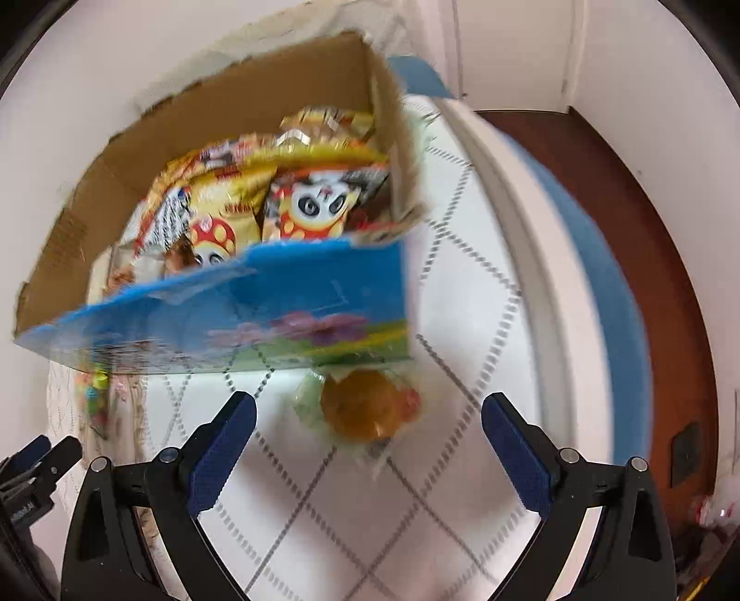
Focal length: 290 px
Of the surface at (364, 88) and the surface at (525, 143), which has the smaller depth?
The surface at (364, 88)

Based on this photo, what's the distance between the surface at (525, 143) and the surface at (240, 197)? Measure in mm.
1630 millimeters

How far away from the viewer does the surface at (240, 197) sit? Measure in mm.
156 millimeters

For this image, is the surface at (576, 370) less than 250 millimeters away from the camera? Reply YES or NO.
YES

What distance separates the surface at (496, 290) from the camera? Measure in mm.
150 millimeters

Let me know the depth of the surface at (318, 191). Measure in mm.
152 millimeters

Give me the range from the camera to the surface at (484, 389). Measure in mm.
136 millimeters

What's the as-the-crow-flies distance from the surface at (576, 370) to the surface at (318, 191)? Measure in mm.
178 millimeters

